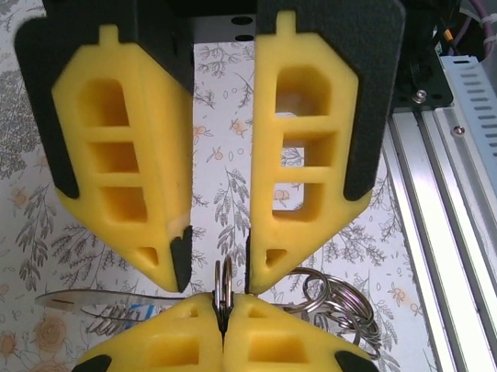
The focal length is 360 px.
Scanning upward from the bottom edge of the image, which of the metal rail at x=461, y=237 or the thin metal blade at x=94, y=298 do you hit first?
the thin metal blade
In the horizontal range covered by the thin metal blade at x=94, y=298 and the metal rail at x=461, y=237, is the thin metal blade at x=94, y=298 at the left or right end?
left
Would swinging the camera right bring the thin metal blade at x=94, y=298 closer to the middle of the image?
no
